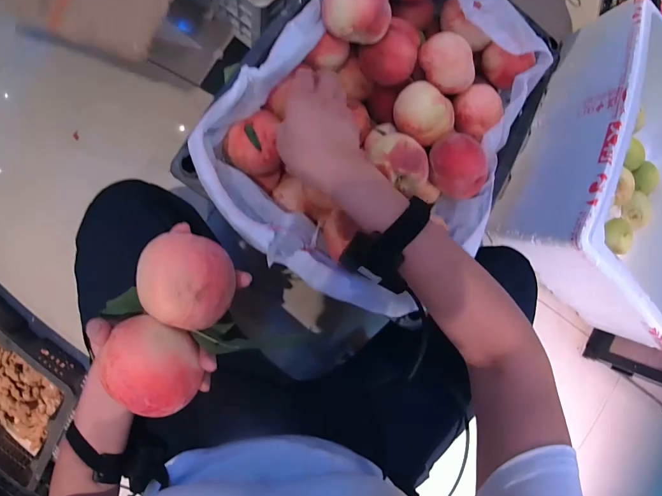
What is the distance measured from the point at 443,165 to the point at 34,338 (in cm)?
76.8

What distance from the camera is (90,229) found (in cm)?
43.8

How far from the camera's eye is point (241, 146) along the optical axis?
41.9 cm

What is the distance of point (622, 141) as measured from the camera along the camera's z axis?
1.543ft

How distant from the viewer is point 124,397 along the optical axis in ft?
0.76

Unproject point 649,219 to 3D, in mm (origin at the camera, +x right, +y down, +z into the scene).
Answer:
(798, -48, 738)

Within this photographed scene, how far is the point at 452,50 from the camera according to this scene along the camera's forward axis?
0.43m

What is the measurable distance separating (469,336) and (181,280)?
23.2 cm

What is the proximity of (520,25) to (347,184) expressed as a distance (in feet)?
1.23

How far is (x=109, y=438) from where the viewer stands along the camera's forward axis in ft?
0.97

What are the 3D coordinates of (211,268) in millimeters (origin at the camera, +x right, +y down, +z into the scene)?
(-82, 15, 262)

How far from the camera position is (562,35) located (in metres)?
0.78

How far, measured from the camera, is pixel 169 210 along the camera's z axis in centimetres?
49.2

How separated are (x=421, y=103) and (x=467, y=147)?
7.8cm

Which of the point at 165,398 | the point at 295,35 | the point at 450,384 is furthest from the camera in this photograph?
the point at 450,384

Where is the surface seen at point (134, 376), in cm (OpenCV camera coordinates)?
(-12.9, 8.9, 22.9)

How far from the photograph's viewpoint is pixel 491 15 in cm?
41.5

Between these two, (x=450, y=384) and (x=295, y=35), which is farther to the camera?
(x=450, y=384)

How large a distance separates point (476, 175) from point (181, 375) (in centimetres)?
37.7

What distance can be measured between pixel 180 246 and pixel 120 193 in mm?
255

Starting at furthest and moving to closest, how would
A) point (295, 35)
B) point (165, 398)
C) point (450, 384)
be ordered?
1. point (450, 384)
2. point (295, 35)
3. point (165, 398)

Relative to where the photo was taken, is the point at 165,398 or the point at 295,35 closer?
the point at 165,398
